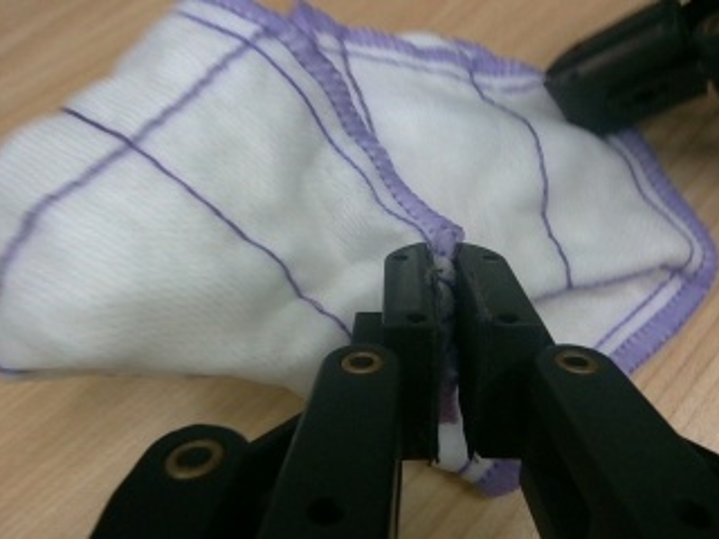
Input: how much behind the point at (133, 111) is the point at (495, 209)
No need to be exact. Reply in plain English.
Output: Roughly 41 millimeters farther from the camera.
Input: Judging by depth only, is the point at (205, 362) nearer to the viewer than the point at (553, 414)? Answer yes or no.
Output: no
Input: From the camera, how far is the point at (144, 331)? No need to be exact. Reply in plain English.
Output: 92 millimeters or so.
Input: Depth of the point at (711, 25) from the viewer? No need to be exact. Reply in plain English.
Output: Estimated at 112 millimeters.
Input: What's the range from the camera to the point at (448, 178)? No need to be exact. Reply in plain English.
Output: Around 127 millimeters.
